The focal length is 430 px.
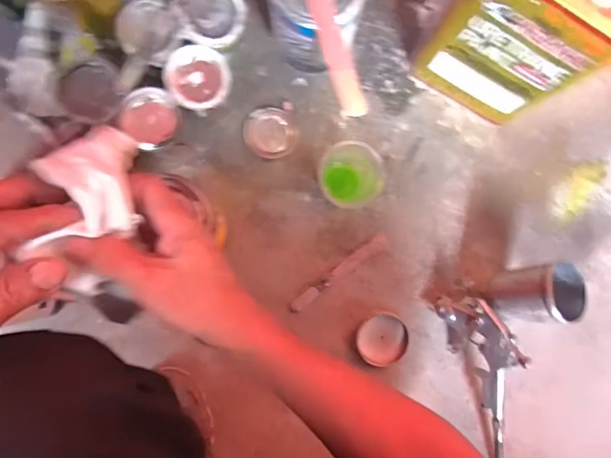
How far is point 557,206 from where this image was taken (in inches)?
24.79

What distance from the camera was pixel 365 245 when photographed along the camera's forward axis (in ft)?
1.981

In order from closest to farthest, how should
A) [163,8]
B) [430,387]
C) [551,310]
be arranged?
[551,310] < [163,8] < [430,387]

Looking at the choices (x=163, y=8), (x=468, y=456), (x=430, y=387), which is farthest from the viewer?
(x=430, y=387)

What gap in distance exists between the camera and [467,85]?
581 mm

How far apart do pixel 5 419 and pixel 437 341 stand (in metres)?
0.503

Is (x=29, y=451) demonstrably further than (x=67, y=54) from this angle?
No

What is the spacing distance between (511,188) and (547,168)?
6.7cm

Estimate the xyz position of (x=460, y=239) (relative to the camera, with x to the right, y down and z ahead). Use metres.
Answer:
(0.227, 0.015, 0.609)

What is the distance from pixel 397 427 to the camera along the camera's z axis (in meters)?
0.277

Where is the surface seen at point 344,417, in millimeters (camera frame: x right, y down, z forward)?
(27, 131, 284)

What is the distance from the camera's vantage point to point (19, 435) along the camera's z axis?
0.927ft

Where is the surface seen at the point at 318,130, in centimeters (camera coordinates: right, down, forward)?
(2.1, -13.5, 61.2)

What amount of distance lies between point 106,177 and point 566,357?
663mm

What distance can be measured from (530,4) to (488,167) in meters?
0.260

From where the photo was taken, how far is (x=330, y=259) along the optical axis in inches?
23.72

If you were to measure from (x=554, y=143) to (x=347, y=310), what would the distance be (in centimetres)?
40.0

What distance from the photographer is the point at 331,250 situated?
603mm

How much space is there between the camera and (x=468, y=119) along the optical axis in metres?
0.621

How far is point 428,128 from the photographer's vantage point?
0.621 meters

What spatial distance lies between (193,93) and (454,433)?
1.549 ft

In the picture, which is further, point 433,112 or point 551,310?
point 433,112

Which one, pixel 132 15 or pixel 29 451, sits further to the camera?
pixel 132 15
